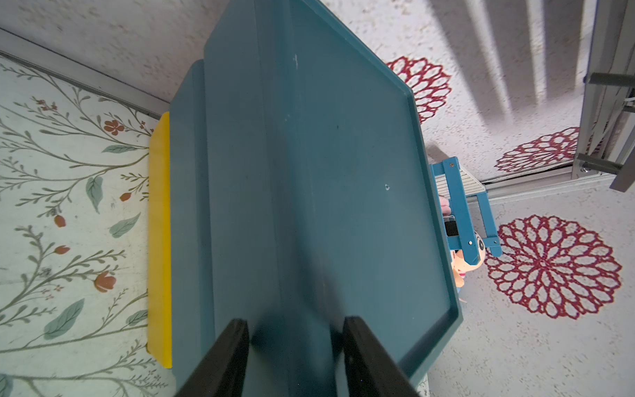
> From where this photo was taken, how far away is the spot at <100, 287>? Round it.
20 centimeters
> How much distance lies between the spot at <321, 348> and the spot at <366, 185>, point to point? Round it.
9 centimeters
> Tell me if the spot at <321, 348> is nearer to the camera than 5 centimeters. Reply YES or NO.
NO
